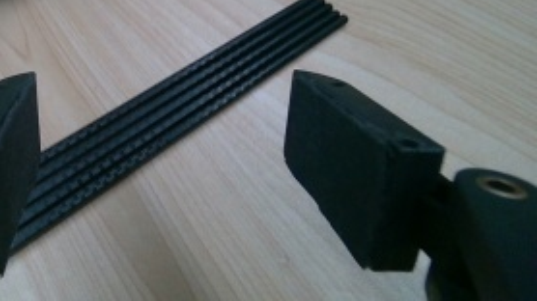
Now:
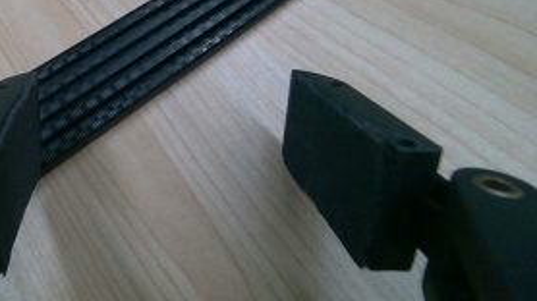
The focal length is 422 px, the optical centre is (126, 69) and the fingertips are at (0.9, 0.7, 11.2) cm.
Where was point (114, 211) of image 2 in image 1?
[109, 251]
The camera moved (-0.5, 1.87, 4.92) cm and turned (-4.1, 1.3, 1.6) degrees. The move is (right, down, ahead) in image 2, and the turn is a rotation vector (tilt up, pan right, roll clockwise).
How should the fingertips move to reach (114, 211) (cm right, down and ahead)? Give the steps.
Same point in image 1: (109, 251)
Lens distortion: small
Without the rotation = (109, 251) rotated by (4.1, -1.3, -1.6) degrees = (105, 217)
Shift in x = 105 - 114 = -9 px, too small to triangulate
Depth: about 10.3 cm
Right of the camera = (x - centre x) * depth / focal length = (114 - 126) * 10.3 / 422 = -0.3 cm
Down from the camera = (y - centre y) * depth / focal length = (211 - 69) * 10.3 / 422 = 3.5 cm
Offset = (right, down, depth) - fingertips = (-0.3, 3.5, 10.3) - (0.9, 0.7, 11.2) = (-1.2, 2.8, -0.9) cm
Would closing now pinch that exact spot? no
